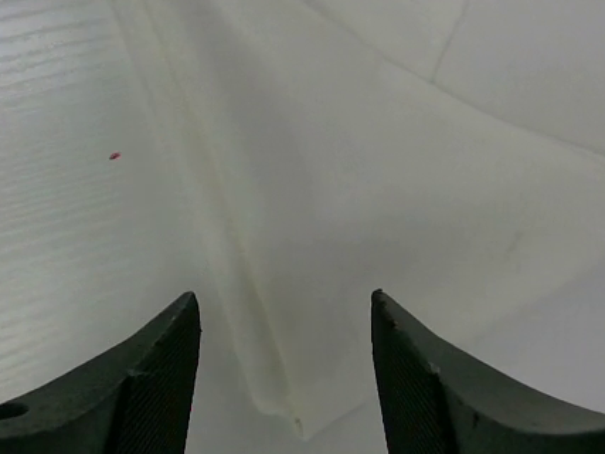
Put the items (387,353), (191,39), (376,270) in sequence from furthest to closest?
(376,270) → (191,39) → (387,353)

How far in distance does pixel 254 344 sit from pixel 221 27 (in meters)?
0.117

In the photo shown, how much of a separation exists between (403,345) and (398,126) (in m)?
0.132

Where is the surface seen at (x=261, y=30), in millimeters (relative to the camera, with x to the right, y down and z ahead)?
(-15, -72, 202)

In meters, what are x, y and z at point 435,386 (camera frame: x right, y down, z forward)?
(0.021, 0.025, 0.088)

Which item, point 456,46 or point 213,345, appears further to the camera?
point 456,46

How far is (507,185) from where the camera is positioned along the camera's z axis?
242 mm

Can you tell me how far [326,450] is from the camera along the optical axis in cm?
22.6

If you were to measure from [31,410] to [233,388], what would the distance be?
14.0cm

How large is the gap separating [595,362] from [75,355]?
0.235 metres

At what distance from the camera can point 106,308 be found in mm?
194

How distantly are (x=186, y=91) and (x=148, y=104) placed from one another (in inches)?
0.56

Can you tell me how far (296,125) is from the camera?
0.687 ft

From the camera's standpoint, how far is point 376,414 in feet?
0.759

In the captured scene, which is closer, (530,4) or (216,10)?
(216,10)

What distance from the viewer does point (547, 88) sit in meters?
0.245

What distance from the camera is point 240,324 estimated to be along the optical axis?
209 millimetres

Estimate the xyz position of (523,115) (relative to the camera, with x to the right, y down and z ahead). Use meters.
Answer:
(0.096, -0.048, 0.242)

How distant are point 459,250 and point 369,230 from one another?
43 mm

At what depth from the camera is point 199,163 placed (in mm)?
199

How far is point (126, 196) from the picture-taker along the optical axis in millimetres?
192

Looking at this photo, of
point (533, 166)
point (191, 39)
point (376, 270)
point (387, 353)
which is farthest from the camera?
point (533, 166)
